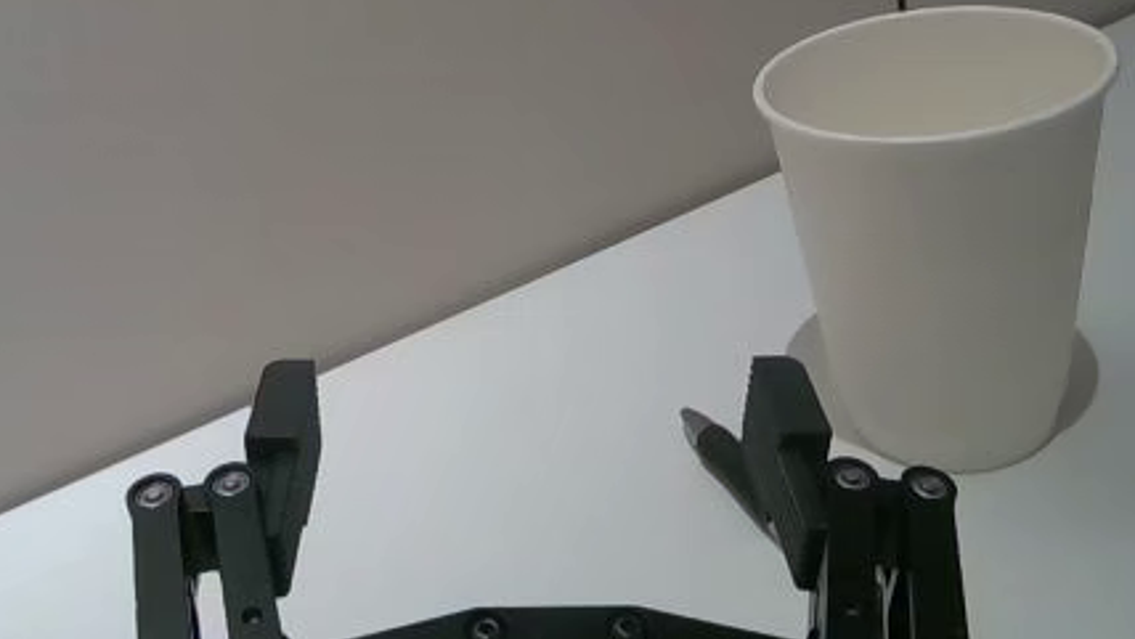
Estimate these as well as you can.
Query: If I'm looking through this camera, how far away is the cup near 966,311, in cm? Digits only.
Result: 26.3
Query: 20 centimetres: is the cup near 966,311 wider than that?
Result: no
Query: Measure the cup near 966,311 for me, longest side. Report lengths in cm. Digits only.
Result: 13.0
